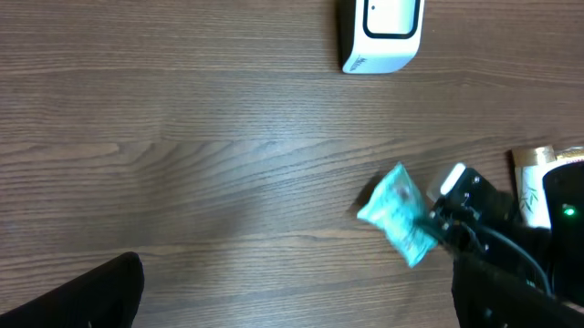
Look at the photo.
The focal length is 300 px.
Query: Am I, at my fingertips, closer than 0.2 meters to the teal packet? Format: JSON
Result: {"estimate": false}
